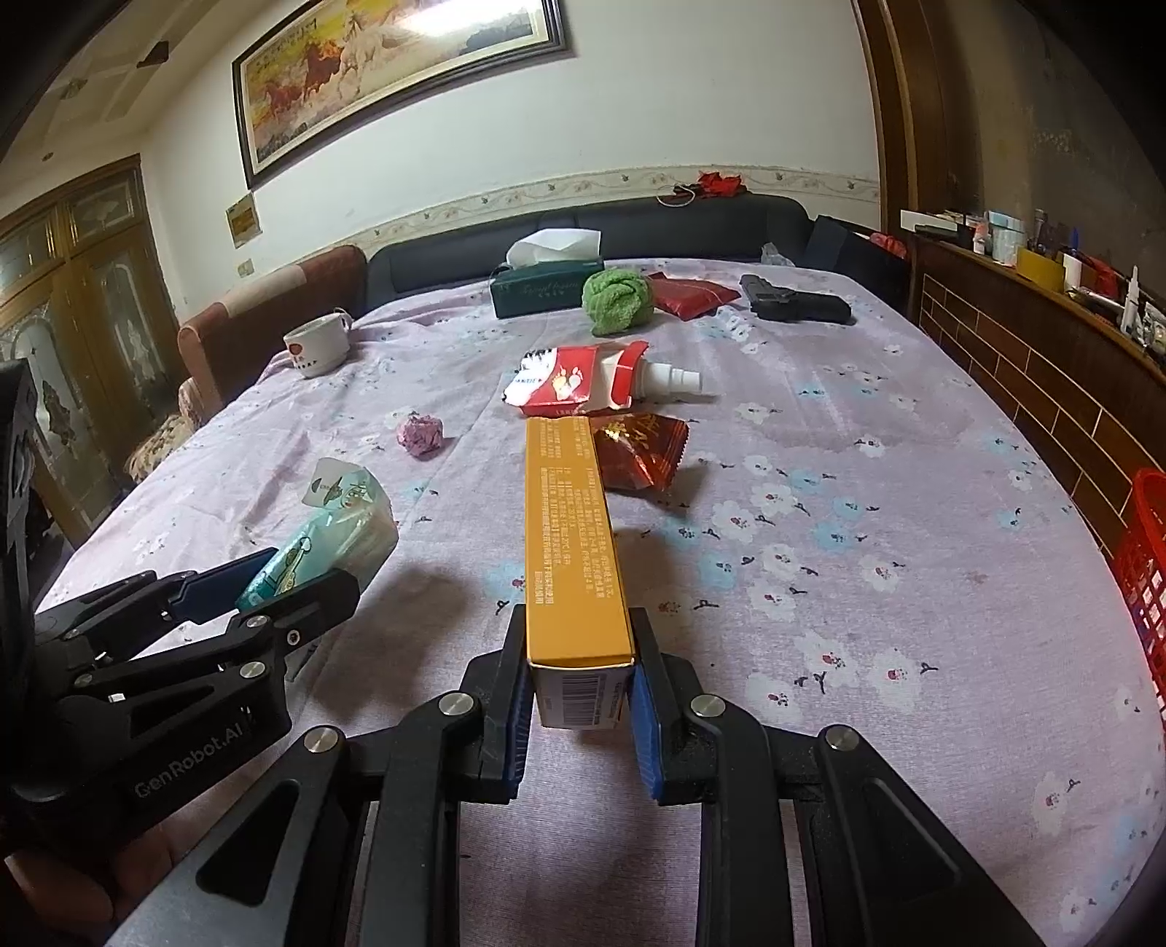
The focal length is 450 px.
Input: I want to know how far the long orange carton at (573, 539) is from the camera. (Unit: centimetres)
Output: 11.8 cm.
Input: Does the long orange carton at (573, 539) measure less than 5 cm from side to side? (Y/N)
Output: Y.
